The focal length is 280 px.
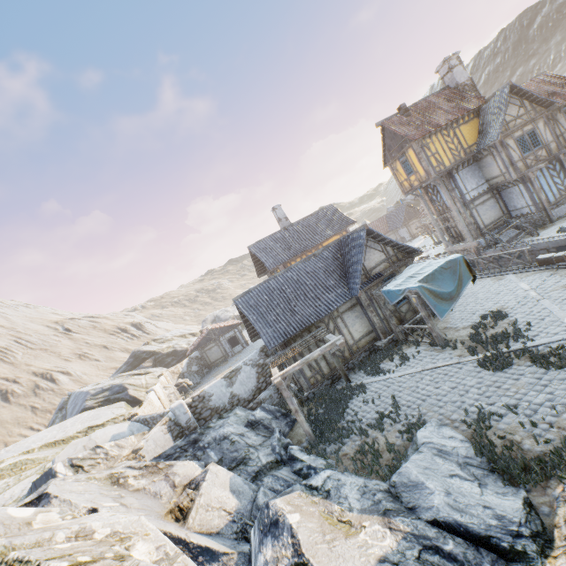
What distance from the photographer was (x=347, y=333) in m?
15.5

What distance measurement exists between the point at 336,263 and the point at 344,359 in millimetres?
5557

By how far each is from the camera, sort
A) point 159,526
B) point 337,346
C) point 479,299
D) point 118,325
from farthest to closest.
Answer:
point 118,325 > point 479,299 > point 337,346 > point 159,526

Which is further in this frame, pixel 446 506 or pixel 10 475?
pixel 10 475

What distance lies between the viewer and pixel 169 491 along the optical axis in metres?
8.98

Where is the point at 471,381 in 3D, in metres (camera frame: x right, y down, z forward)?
(6.44, 3.36, 9.66)

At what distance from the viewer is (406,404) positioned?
10328 millimetres

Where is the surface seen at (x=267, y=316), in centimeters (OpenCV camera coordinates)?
(-82, 177, 1507)

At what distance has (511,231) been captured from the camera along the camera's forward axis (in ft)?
66.5

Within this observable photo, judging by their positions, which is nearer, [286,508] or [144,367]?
[286,508]

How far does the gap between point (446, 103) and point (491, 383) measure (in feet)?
74.7

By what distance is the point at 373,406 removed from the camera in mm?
11250

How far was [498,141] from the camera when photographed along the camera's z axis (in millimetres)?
19828

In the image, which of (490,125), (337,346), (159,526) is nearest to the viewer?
(159,526)

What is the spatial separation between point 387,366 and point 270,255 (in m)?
15.3

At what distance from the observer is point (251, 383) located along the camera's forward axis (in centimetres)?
1653

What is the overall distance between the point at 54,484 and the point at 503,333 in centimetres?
1522

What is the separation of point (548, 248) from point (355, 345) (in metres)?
13.9

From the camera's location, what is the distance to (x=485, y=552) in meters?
4.98

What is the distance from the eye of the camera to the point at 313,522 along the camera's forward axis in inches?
217

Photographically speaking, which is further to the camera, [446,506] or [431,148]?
[431,148]

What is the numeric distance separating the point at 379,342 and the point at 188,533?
11994 mm

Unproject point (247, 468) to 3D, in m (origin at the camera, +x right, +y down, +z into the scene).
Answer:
(-1.27, 6.55, 10.00)
